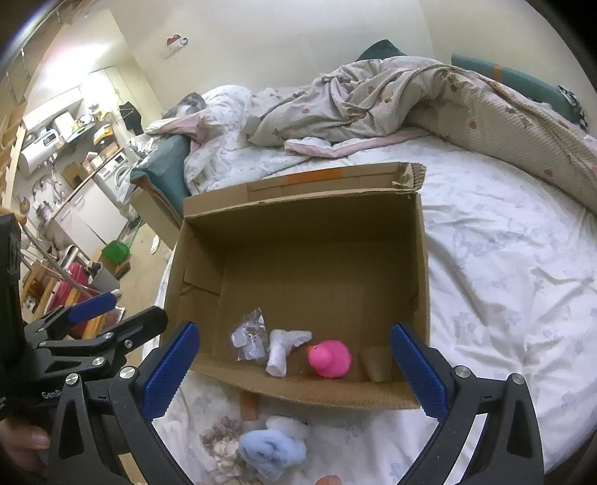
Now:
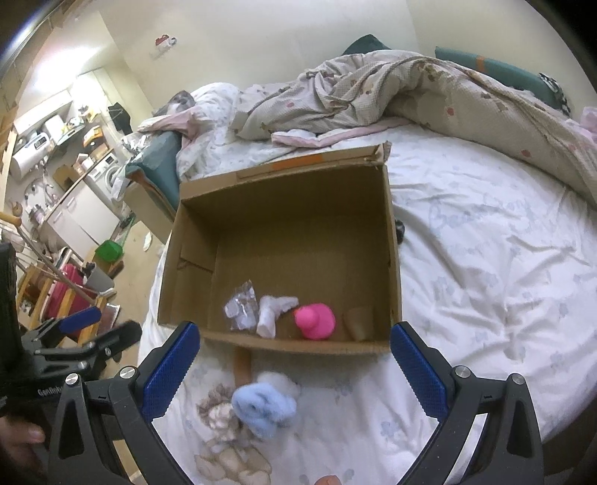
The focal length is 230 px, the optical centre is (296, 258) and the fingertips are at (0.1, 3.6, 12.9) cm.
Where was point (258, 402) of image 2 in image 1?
[267, 449]
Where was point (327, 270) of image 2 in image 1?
[344, 303]
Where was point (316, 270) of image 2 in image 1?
[332, 302]
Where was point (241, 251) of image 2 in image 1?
[250, 274]
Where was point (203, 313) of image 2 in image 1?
[208, 339]
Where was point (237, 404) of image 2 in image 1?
[244, 451]
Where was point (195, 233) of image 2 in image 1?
[200, 253]
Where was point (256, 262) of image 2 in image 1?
[266, 288]
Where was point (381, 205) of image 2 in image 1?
[410, 234]
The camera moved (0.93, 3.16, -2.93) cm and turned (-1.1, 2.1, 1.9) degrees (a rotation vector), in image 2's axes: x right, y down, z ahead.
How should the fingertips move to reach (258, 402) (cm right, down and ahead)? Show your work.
Match in image 1: (267, 449)
Lens distortion: too large to triangulate
Depth by eye ≈ 17.4 cm
Right of the camera ≈ -3.4 cm
Down from the camera ≈ 12.8 cm
From the fingertips = (right, down, depth) − fingertips = (-3.4, 12.8, 17.4) − (0.1, 3.6, 12.9) = (-3.5, 9.2, 4.5) cm
If I closed now, would that point be between the fingertips? no
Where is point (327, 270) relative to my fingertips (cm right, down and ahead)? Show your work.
Match in image 1: (344, 303)
Lens distortion: small
Without the rotation = (344, 303) rotated by (1.1, -2.1, -1.9) degrees = (336, 297)
Disparity in y = 297 − 270 = 27 px
Pixels from centre = 297 − 258 = 39 px
Depth = (focal length × move down − pixels from centre × move ahead) / disparity = (230 × 3.16 − 39 × (-2.93)) / 27 = (726.8 − (-114.27)) / 27 = 841.07 / 27 = 31.2 cm
Right of the camera = (x − centre x) × depth / focal length = (327 − 296) × 31.2 / 230 = 4.2 cm
Down from the camera = (y − centre y) × depth / focal length = (270 − 258) × 31.2 / 230 = 1.6 cm
From the fingertips = (right, down, depth) − fingertips = (4.2, 1.6, 31.2) − (0.1, 3.6, 12.9) = (4.1, -2.0, 18.3) cm
If I closed now, would that point be between the fingertips? no
